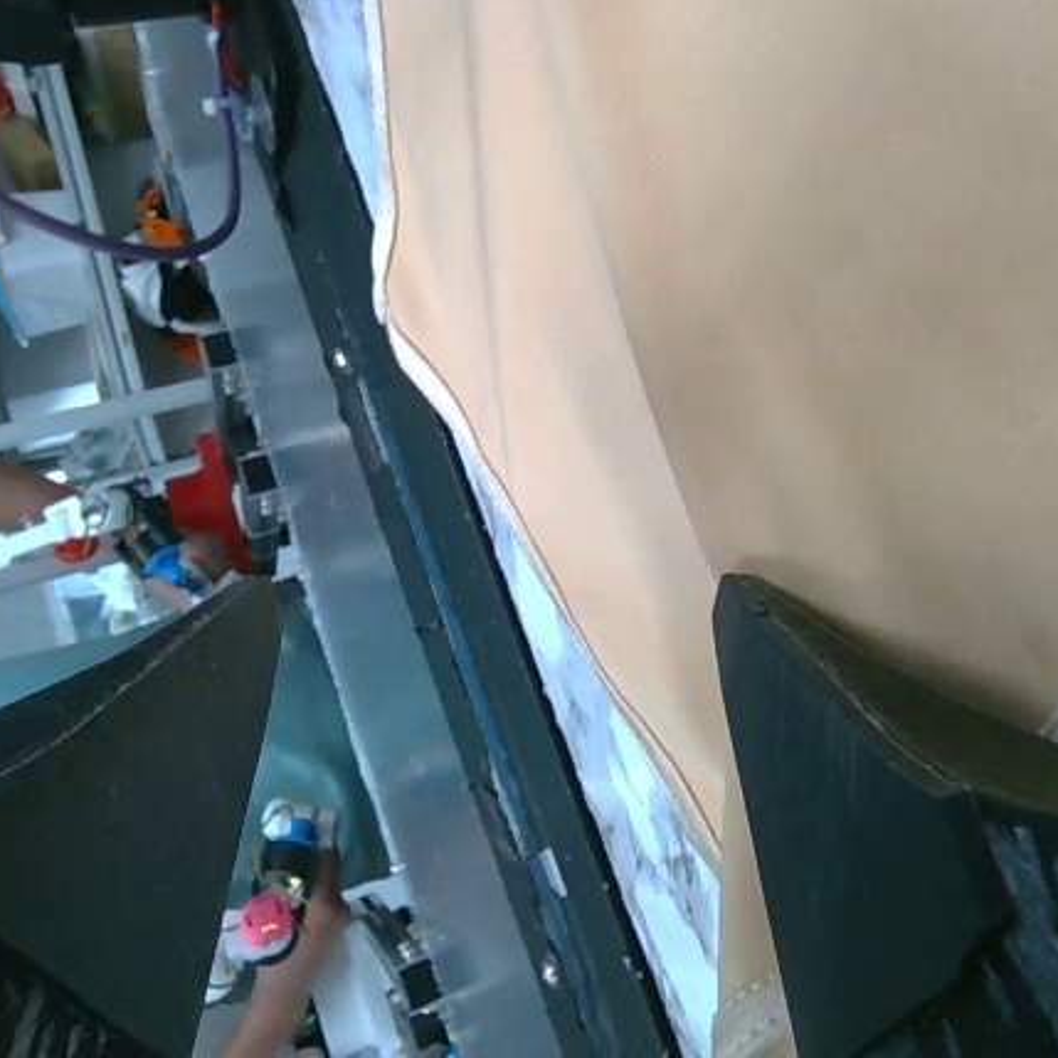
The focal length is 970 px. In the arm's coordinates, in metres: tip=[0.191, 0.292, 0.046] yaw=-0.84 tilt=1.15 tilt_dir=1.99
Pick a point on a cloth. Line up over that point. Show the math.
Cloth: at (849, 230)
Spot straight below the gripper: (689, 537)
Offset right in the picture ~ 0.025 m
Offset up in the picture ~ 0.061 m
Picture right, in the arm's axes = (cos(yaw), sin(yaw)) = (cos(-0.84), sin(-0.84)) = (0.667, -0.745)
Picture up, in the arm's axes = (-sin(yaw), cos(yaw)) = (0.745, 0.667)
Move = offset right * picture right + offset up * picture up = 0.025 * (0.667, -0.745) + 0.061 * (0.745, 0.667) = (0.062, 0.022) m
Goal = tip + move = (0.191, 0.292) + (0.062, 0.022) = (0.253, 0.314) m
Distance to move = sqrt(0.062**2 + 0.022**2) = 0.066 m
Lined up before moving (within 0.02 m)? 0.066 >= 0.02, so no
